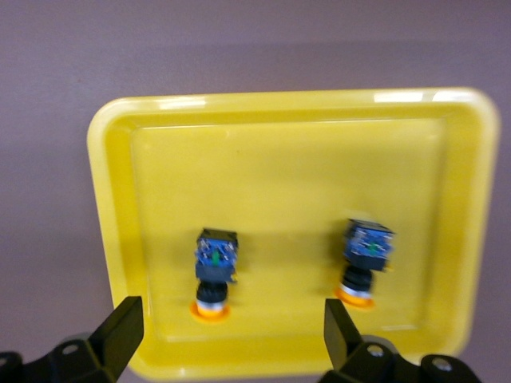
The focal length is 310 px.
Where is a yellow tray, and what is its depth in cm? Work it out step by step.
Position in the image: (275, 167)
Edges: (103, 240), (484, 225)
Span in pixels = √((484 - 103)² + (240 - 225)²) = 381 px
Actual span ≈ 33.5 cm
Depth = focal length × actual span / span in pixels = 310 × 33.5 / 381 = 27.3 cm
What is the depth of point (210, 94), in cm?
24.0
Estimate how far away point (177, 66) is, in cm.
26.0
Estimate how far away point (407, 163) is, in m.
0.285
